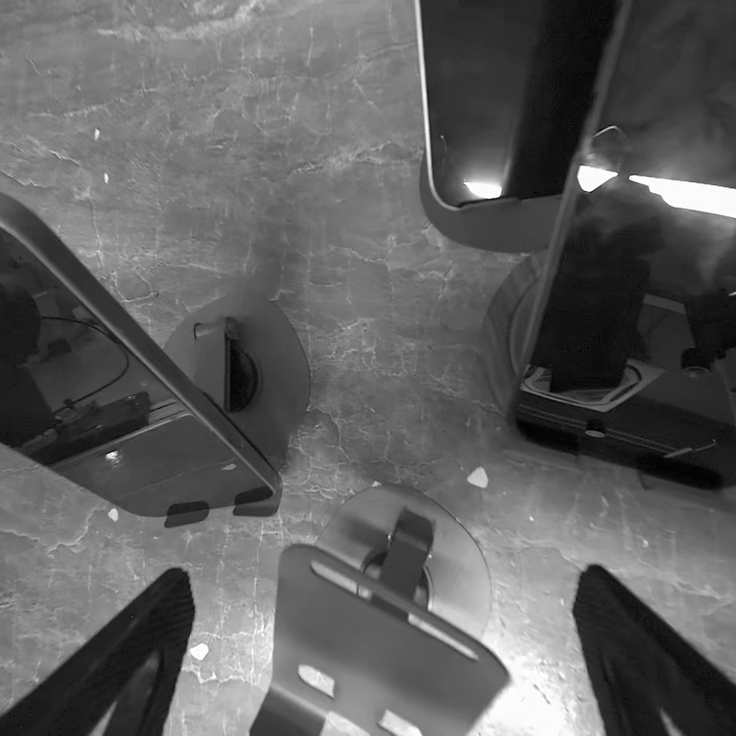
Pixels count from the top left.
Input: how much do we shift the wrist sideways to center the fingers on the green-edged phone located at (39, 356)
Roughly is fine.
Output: Something like 0.09 metres to the left.
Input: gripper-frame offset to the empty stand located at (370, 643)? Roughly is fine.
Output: Move the gripper 0.00 metres to the left, 0.02 metres down and 0.00 metres forward.
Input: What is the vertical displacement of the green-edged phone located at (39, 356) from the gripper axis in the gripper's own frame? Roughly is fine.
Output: 0.04 metres up.
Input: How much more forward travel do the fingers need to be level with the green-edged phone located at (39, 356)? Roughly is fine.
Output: Still 0.04 metres.
